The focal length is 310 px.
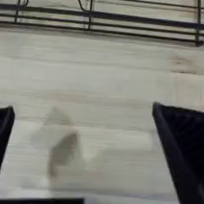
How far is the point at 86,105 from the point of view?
442 mm

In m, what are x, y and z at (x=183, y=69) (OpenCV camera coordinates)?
(0.119, -0.049, 0.464)

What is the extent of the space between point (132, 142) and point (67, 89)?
118mm

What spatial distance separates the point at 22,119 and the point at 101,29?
0.578 ft

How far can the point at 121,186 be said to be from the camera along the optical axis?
0.42m

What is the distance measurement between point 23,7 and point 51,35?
3.85 inches

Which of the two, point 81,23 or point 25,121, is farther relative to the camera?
point 81,23

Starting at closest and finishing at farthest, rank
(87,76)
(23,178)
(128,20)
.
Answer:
(128,20), (23,178), (87,76)

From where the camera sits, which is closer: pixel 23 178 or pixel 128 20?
pixel 128 20

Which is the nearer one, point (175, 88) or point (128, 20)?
point (128, 20)

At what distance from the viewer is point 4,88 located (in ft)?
1.44

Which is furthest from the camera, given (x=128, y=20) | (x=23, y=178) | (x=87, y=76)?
(x=87, y=76)

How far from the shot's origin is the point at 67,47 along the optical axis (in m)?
0.46

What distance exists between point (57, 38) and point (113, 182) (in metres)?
0.22

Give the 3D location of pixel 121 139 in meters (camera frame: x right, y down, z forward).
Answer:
(0.026, 0.052, 0.436)

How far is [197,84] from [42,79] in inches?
8.92

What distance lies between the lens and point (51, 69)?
0.45 meters

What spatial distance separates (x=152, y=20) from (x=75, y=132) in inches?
7.15

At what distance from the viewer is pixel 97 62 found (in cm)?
45.6

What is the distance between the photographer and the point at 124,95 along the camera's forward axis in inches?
17.68

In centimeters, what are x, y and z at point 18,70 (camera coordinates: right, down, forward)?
(-12.2, -4.6, 44.5)

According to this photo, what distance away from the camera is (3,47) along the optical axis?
0.45 metres

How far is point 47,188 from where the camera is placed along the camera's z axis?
1.364 ft
